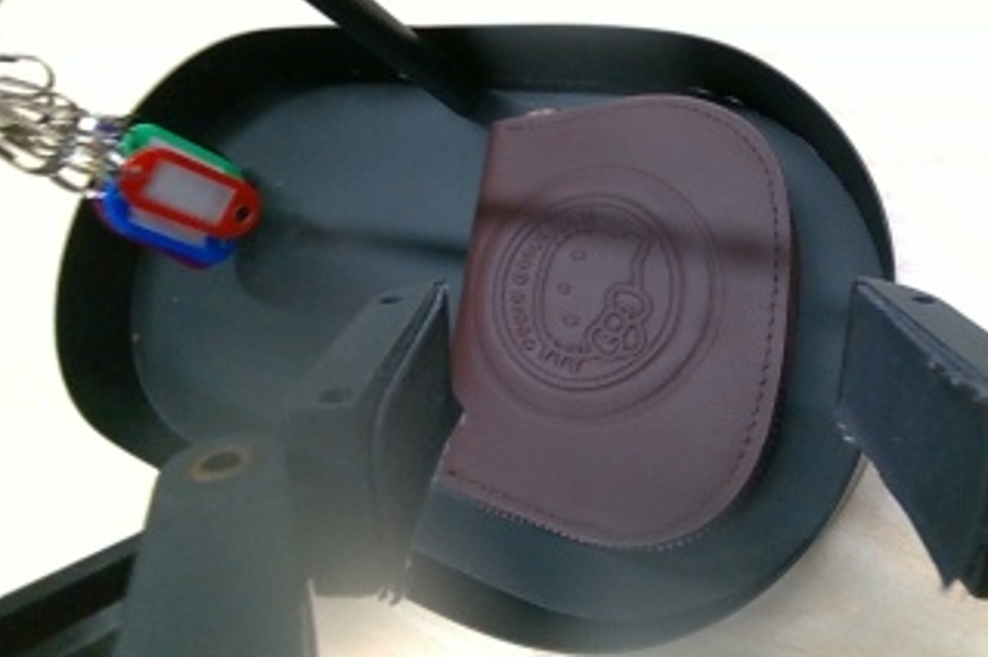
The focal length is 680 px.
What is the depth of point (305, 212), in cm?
24.9
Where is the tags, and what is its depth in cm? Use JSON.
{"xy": [171, 199], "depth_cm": 21.6}
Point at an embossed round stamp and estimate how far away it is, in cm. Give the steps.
Position in the image: (630, 317)
Edges: (602, 168), (602, 413)
Apparent size = 413 − 168 = 245 px
Real size ≈ 6.0 cm
Depth = focal length × real size / apparent size = 680 × 6.0 / 245 = 16.7 cm
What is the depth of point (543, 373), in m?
0.16
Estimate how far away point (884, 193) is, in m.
0.17
